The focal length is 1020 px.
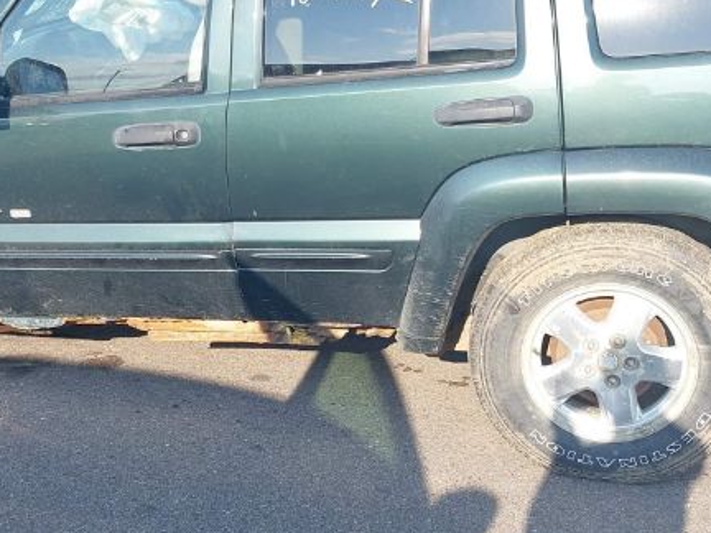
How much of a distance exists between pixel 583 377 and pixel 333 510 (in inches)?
35.5

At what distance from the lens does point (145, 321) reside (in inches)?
152

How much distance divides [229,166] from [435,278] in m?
0.78

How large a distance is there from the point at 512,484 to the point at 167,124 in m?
1.64

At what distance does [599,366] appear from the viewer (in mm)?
3280

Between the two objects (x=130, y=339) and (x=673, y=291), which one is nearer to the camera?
(x=673, y=291)

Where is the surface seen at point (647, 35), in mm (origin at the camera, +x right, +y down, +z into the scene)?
(857, -680, 3041)

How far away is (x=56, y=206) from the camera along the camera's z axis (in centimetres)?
362

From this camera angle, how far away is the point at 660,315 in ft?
10.5

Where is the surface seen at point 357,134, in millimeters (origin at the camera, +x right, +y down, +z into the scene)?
(7, -420, 3239)

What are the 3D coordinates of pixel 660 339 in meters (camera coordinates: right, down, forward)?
(0.97, 0.23, 3.32)

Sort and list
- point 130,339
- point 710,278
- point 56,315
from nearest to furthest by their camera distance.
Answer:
1. point 710,278
2. point 56,315
3. point 130,339

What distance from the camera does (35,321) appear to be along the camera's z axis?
3926 mm

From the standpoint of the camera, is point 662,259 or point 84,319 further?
point 84,319

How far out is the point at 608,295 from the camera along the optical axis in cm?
323

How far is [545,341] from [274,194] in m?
1.03

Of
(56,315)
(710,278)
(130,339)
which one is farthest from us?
(130,339)

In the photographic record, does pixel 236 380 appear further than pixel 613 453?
Yes

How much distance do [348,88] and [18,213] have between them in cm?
133

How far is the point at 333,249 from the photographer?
3.41 meters

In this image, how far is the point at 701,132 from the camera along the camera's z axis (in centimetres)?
304

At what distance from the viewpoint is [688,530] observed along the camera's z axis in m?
3.05

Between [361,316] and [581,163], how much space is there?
0.93 meters
